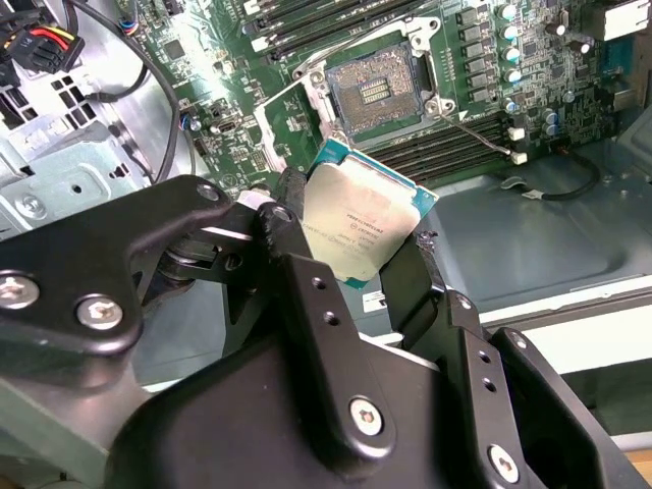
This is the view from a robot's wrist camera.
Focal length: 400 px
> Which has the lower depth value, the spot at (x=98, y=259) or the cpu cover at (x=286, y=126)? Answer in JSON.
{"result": "spot at (x=98, y=259)"}
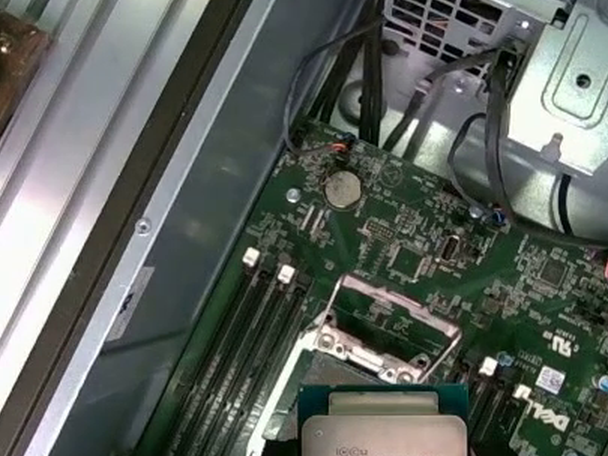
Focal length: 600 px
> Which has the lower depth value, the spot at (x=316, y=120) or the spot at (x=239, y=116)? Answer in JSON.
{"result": "spot at (x=239, y=116)"}
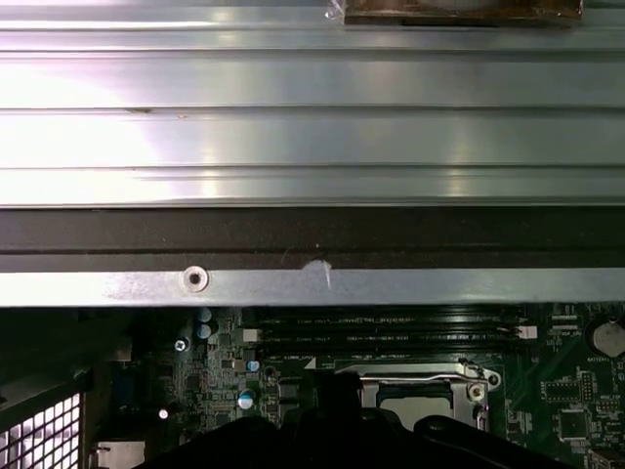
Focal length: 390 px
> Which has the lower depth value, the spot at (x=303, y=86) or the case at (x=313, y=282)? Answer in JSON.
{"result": "case at (x=313, y=282)"}
